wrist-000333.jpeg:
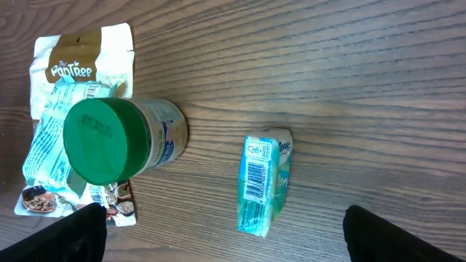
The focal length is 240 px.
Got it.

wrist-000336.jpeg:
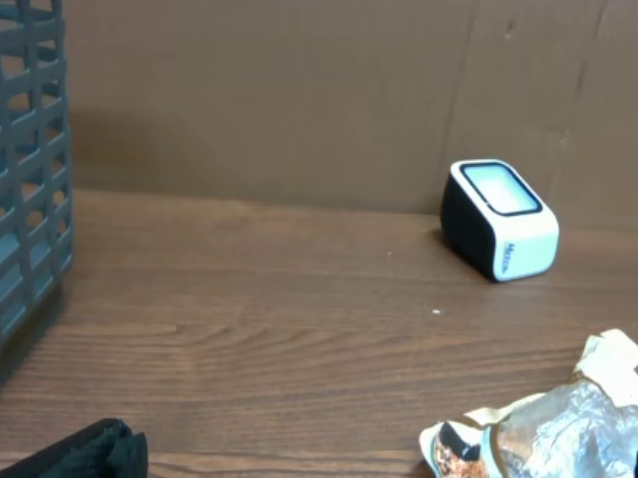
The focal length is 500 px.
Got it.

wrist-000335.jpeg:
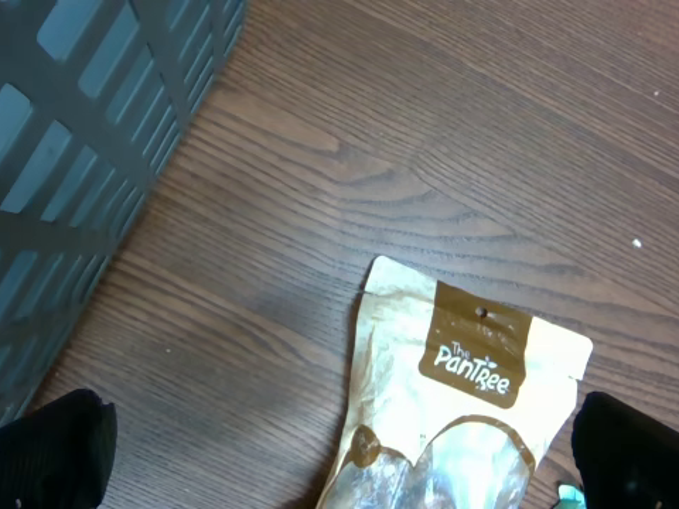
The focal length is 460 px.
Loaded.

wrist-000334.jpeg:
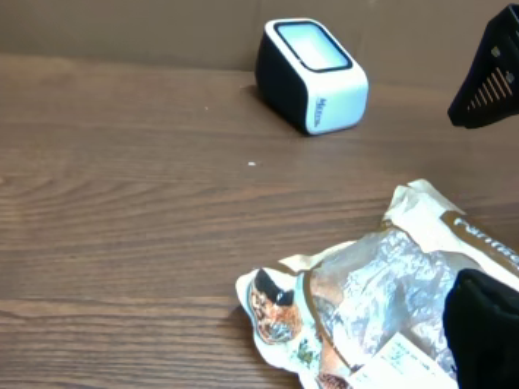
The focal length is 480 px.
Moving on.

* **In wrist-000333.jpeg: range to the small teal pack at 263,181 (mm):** 165
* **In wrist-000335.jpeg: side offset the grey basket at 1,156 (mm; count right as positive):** -80
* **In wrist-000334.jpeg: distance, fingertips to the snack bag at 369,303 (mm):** 219
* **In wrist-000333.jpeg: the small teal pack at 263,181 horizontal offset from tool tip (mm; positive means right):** +23
